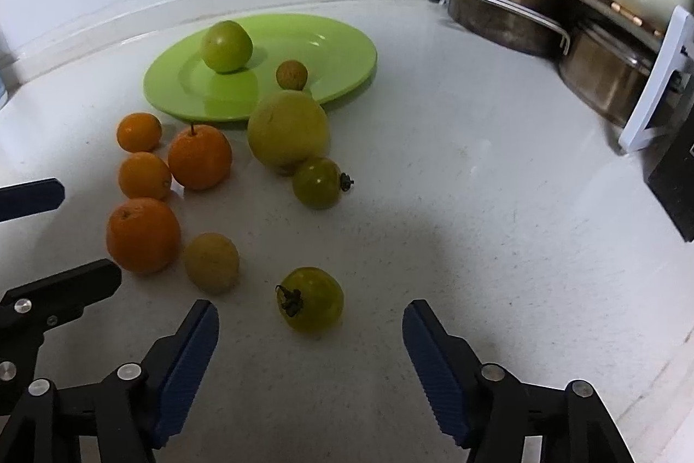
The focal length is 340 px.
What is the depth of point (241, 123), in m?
0.25
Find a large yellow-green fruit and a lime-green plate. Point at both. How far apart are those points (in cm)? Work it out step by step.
Large yellow-green fruit: at (289, 128), depth ~ 18.1 cm
Lime-green plate: at (337, 55), depth ~ 29.4 cm
Gap across the image ~ 11.0 cm
Depth gap = 29.4 - 18.1 = 11.3 cm
Distance = sqrt(gap across the image**2 + depth gap**2) = sqrt(11.0**2 + 11.3**2) = 15.8 cm
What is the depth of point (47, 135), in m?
0.27
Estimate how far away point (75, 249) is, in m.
0.18
